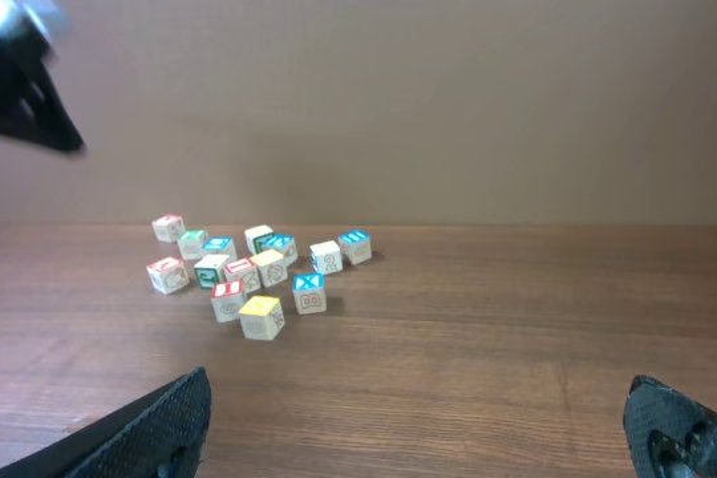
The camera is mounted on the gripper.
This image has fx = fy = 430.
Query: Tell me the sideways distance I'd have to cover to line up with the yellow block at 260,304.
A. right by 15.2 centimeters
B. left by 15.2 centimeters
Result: B
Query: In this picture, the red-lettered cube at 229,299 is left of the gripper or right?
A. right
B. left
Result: B
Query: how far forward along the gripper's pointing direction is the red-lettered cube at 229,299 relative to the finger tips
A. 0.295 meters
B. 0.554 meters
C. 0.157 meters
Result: A
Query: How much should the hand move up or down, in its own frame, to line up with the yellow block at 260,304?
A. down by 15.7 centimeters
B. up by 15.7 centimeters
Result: A
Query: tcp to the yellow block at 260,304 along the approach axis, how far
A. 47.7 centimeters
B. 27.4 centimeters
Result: B
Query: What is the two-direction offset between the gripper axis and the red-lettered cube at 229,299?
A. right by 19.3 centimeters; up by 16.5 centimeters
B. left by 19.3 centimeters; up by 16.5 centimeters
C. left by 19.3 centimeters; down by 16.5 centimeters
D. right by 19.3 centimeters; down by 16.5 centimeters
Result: C
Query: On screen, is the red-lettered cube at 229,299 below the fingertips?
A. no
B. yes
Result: A
